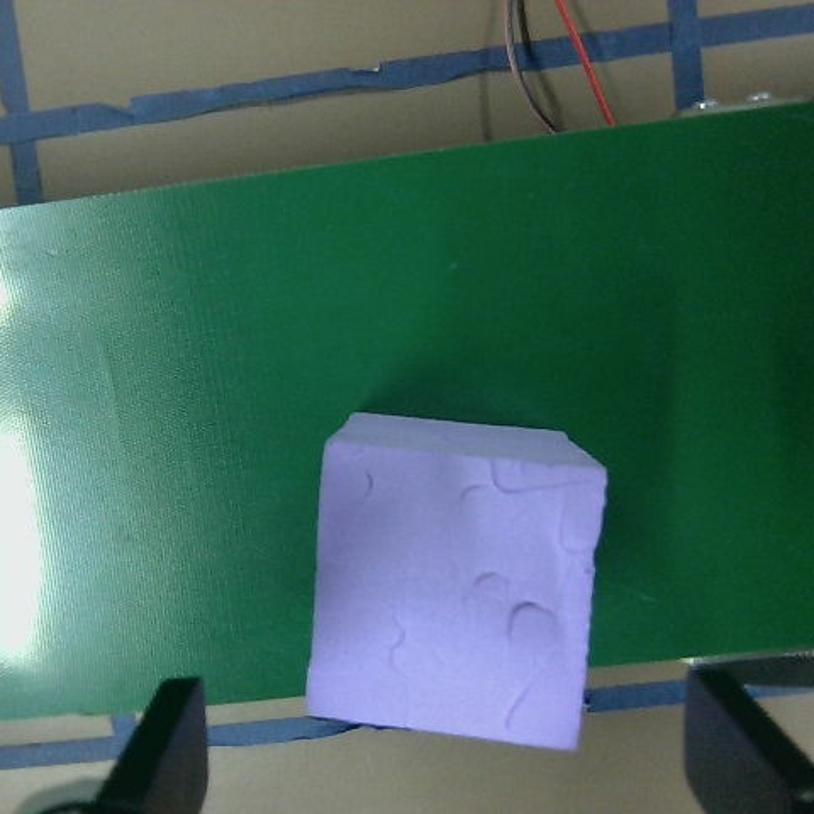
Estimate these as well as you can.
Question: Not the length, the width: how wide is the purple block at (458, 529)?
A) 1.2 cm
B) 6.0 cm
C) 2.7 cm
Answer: B

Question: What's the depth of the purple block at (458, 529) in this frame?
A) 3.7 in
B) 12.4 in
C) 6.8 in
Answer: C

